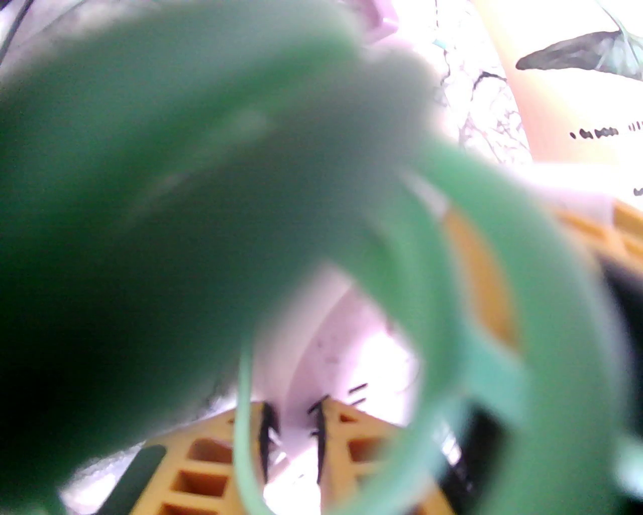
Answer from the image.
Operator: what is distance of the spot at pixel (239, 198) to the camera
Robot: That's 0.112 metres.
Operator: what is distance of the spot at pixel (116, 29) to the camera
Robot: That's 0.083 metres.
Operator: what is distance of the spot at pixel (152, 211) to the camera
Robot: That's 0.096 metres.
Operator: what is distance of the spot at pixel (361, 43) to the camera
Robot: That's 0.143 metres.
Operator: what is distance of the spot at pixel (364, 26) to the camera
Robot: That's 0.130 metres.
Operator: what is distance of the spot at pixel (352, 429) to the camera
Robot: That's 0.070 metres.
